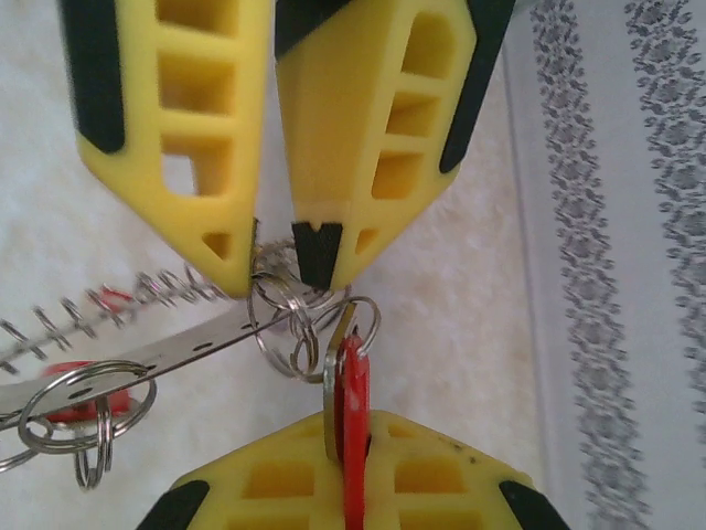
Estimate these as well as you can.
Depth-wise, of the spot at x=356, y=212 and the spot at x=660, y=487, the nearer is the spot at x=356, y=212.
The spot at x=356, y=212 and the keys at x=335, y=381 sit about 3.5cm from each other.
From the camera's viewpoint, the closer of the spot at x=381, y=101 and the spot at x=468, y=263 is the spot at x=381, y=101.
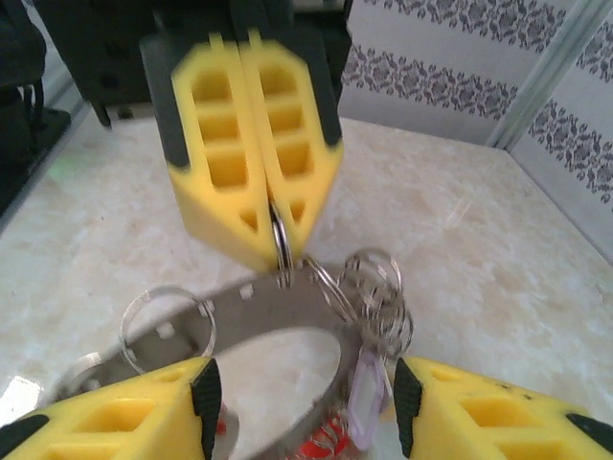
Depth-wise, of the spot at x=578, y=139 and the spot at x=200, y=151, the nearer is the spot at x=200, y=151.
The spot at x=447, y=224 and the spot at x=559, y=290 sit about 14.9cm from each other.
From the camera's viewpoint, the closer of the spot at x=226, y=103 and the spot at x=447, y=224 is the spot at x=226, y=103.
